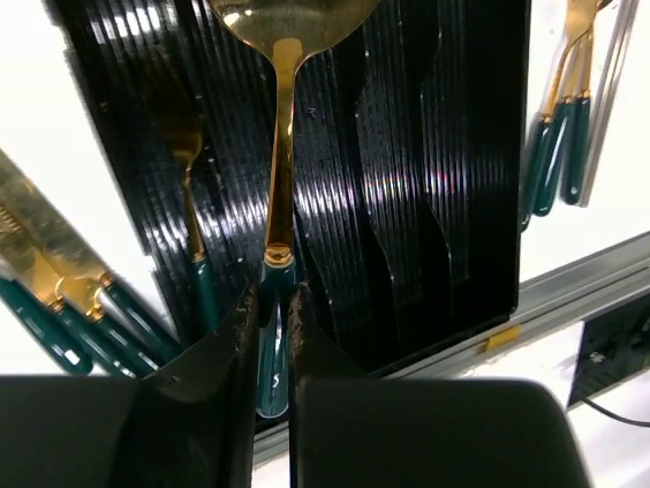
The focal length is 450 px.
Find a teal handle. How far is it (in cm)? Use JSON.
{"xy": [579, 150], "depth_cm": 33.4}
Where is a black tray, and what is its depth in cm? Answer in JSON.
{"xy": [410, 117], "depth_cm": 27.6}
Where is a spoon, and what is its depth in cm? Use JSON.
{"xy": [289, 9], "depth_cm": 14.8}
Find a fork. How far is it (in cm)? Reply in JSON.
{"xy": [543, 130], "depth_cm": 31.7}
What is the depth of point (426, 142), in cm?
28.7
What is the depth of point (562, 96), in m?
0.313
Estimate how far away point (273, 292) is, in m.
0.135
